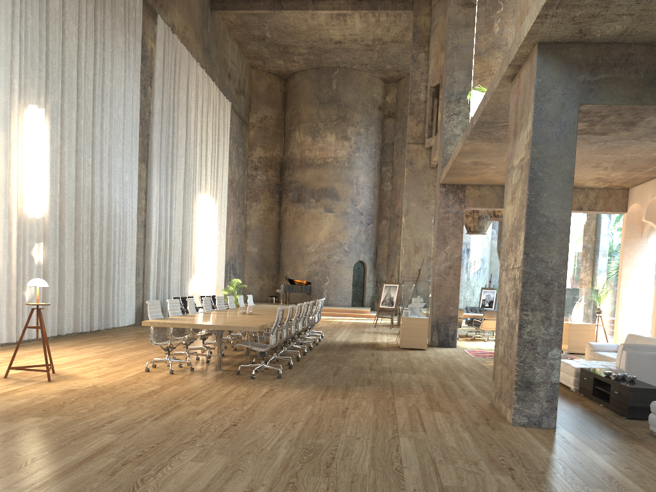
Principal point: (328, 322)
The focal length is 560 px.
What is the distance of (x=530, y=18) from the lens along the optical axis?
5.23m

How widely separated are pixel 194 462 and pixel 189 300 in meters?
5.95

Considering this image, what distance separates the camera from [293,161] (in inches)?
1084

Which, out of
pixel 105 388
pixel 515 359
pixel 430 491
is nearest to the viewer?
pixel 430 491

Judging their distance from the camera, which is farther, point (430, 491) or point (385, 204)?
point (385, 204)

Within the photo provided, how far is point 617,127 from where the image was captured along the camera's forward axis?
6260mm

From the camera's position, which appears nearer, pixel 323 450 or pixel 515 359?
pixel 323 450

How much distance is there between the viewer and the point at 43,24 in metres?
10.5

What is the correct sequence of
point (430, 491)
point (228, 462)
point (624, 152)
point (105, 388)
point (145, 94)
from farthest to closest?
point (145, 94) → point (624, 152) → point (105, 388) → point (228, 462) → point (430, 491)

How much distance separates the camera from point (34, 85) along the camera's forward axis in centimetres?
1040

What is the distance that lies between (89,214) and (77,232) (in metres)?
0.64

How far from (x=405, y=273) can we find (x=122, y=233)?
33.1 feet

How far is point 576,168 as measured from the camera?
36.2 feet

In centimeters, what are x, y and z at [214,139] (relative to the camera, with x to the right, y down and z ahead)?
(-427, -691, 2127)

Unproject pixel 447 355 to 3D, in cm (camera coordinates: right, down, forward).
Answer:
(252, 70, 1188)

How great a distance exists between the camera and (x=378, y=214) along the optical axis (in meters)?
28.4

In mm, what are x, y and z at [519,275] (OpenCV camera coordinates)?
(1980, -480, 5830)

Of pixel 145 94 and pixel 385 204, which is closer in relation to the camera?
pixel 145 94

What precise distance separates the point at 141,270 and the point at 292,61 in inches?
595

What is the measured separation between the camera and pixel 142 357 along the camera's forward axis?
9.59 m

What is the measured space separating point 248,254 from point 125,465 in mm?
24118

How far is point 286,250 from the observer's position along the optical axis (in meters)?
28.1

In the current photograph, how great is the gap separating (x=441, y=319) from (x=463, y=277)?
45.6ft
